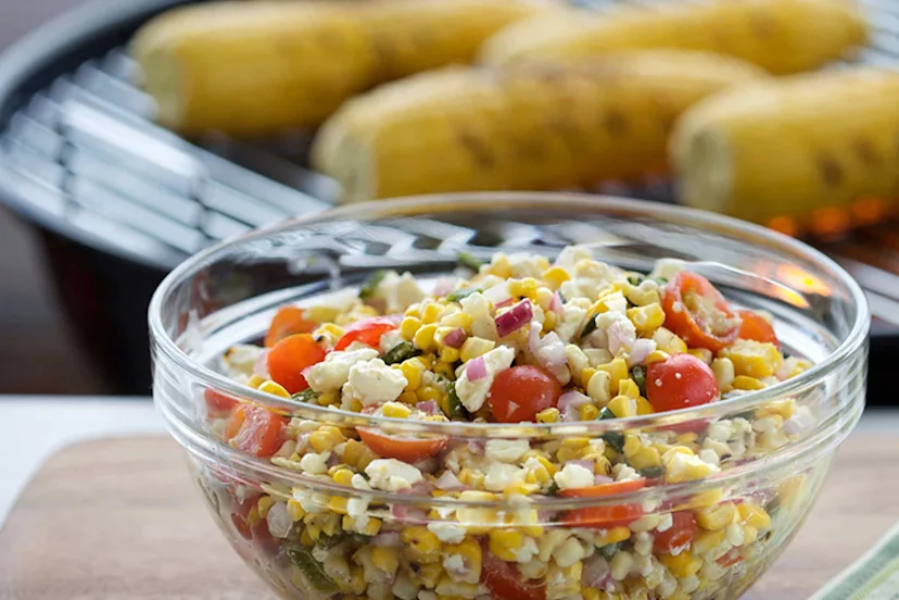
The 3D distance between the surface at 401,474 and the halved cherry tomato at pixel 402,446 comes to 0.009 metres.
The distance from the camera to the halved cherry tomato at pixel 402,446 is 0.647 metres.
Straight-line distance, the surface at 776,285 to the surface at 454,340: 0.171 metres.
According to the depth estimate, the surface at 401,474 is 0.649 metres from the camera.
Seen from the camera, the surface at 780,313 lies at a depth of 0.808 metres.
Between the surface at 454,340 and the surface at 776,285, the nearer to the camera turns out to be the surface at 454,340.
